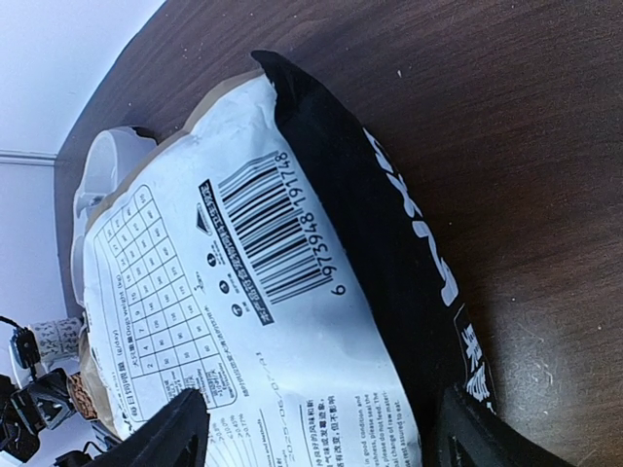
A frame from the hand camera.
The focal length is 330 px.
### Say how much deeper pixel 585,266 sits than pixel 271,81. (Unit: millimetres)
29

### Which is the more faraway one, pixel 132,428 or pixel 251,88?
pixel 132,428

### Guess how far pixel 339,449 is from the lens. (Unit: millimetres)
106

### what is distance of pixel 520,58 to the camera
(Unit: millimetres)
157

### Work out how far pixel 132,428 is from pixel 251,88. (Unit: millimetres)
188

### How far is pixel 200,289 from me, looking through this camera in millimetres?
138

